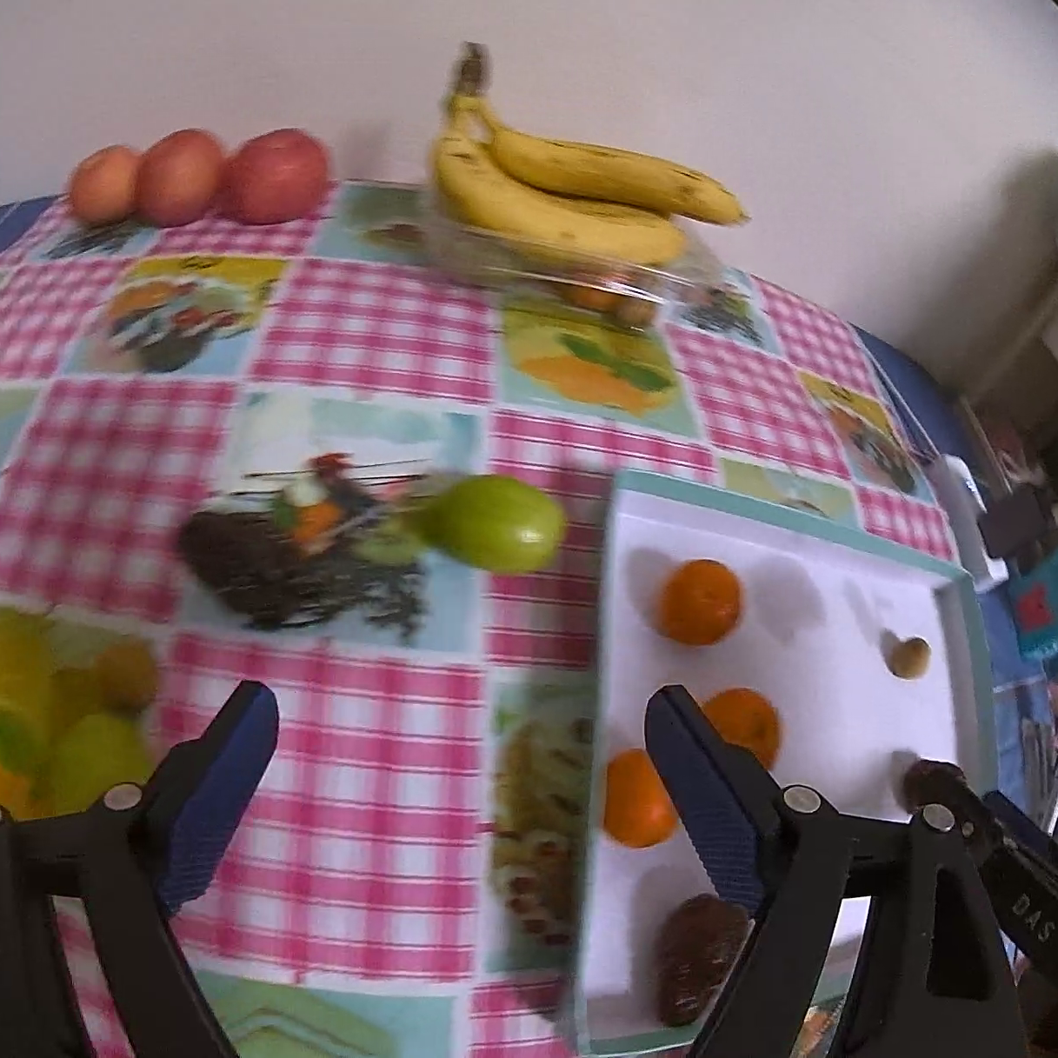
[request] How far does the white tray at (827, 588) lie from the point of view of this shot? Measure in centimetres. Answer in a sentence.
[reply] Looking through the camera, the white tray at (827, 588) is about 23.8 centimetres away.
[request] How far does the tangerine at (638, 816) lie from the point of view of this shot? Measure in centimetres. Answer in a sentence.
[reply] Looking through the camera, the tangerine at (638, 816) is about 14.8 centimetres away.
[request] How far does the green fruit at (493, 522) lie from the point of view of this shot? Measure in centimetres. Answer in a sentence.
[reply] Looking through the camera, the green fruit at (493, 522) is about 19.3 centimetres away.
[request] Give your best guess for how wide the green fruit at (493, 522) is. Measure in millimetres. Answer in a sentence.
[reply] To fit around the green fruit at (493, 522), the fingers should spread 49 millimetres.
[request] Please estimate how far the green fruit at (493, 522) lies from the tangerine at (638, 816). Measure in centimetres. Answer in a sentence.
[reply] Between the green fruit at (493, 522) and the tangerine at (638, 816), the distance is 11.4 centimetres.
